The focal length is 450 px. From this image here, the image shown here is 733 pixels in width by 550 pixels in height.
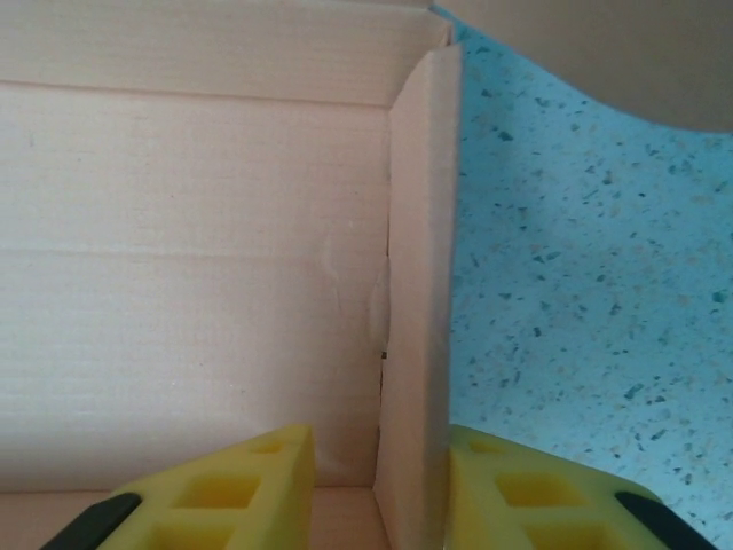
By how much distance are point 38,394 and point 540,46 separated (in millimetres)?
153

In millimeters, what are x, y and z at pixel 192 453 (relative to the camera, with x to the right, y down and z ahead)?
(-44, 44, 113)

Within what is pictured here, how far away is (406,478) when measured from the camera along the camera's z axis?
0.088 m

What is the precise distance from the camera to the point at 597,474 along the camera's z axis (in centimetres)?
6.8

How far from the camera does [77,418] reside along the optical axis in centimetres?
11.1

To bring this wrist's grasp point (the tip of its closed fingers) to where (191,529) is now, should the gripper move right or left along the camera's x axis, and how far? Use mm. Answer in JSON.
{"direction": "left", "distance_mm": 25}

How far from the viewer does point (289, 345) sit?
0.369ft

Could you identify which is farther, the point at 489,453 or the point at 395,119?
the point at 395,119

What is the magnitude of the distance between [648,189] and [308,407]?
108 millimetres

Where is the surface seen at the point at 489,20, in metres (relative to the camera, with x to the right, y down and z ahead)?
(0.030, -0.065, 0.111)

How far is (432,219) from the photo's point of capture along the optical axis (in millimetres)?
76

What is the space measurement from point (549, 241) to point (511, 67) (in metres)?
0.046

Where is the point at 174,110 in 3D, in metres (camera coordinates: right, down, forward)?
(-0.045, -0.039, 0.102)

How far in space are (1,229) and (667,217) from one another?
16.8 cm

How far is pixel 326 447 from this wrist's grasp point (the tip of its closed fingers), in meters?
0.028

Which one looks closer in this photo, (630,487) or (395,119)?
(630,487)

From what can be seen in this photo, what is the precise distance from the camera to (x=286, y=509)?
68 millimetres

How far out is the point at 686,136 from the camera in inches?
4.73

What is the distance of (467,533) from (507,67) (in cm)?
10.5

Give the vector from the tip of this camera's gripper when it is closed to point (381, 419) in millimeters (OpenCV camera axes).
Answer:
(2, 1, 20)

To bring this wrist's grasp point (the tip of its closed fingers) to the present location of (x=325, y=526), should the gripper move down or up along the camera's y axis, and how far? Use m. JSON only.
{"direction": "down", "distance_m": 0.024}

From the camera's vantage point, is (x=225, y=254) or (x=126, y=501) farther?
(x=225, y=254)

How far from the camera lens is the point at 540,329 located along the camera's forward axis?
122 mm

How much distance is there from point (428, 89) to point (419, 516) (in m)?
0.074

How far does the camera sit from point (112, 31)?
91 millimetres
